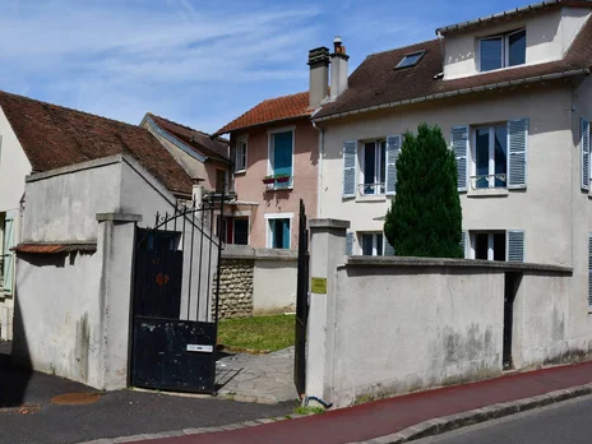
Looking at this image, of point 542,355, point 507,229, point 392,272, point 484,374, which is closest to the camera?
point 392,272

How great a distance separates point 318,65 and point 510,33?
247 inches

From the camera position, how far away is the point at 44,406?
300 inches

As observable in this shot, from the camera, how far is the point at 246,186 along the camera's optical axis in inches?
886

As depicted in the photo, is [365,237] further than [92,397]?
Yes

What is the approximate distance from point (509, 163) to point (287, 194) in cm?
781

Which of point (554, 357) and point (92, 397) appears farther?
point (554, 357)

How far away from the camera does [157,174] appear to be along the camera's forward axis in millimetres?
20385

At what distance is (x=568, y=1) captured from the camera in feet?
50.5

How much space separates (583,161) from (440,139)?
141 inches

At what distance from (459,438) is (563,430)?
55.3 inches

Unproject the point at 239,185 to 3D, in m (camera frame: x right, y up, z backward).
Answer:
(-2.06, 1.32, -22.82)

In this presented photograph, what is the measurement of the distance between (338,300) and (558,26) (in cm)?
1104

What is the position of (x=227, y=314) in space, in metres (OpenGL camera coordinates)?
(-1.86, -2.52, -17.09)

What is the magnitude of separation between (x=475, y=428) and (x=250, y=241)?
49.0 feet

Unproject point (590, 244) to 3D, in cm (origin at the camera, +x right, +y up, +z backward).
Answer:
(706, -54, -1530)

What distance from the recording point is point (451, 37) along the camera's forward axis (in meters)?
17.3

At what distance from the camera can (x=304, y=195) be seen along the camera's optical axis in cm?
2041

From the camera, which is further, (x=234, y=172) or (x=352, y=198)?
(x=234, y=172)

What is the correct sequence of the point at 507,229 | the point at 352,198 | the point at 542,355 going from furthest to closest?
the point at 352,198 > the point at 507,229 > the point at 542,355

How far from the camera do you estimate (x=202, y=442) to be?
6.31m

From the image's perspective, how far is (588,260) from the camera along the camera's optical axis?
49.7 ft

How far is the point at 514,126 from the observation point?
606 inches
